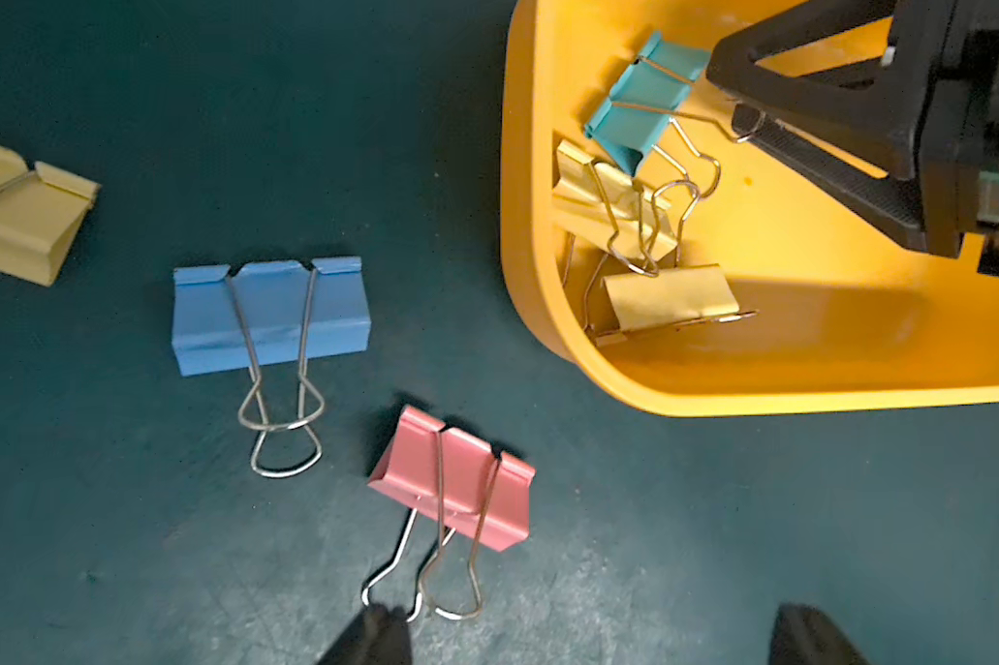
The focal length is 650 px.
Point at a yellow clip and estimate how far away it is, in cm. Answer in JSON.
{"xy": [17, 231], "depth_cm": 16.0}
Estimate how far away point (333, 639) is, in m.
0.20
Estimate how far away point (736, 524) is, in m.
0.27
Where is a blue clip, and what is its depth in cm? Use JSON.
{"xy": [657, 82], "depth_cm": 25.4}
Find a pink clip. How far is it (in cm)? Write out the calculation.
Position in the image: (405, 469)
Endpoints: (389, 446), (529, 515)
Size in the image = sqrt((529 - 389)**2 + (515 - 446)**2) = 156 px
True size ~ 5.1 cm
Distance = focal length * true size / size in the image = 650 * 5.1 / 156 = 21.2 cm
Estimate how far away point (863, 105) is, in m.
0.18
